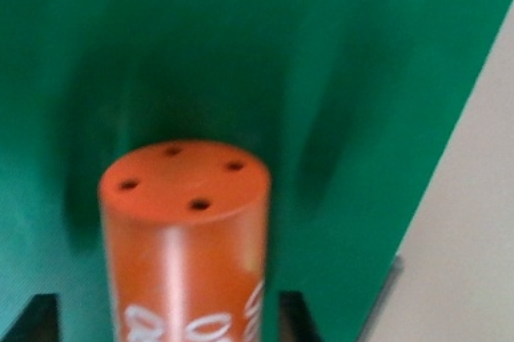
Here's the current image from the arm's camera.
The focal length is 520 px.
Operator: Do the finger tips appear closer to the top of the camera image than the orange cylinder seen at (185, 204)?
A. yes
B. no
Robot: B
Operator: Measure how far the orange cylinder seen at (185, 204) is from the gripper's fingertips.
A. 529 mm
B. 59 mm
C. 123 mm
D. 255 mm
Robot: B
